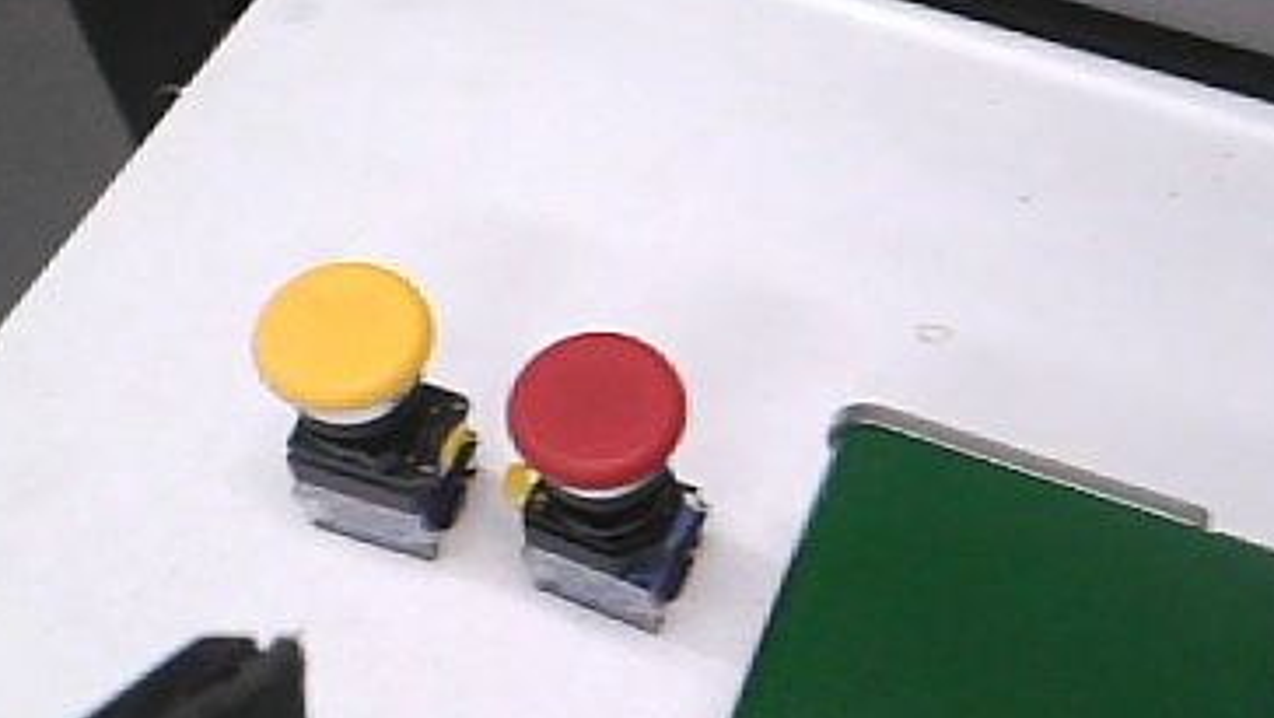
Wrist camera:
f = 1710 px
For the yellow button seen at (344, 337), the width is 3.8 centimetres.
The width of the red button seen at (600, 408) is 3.7 centimetres.
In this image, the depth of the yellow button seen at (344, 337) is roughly 37.3 centimetres.
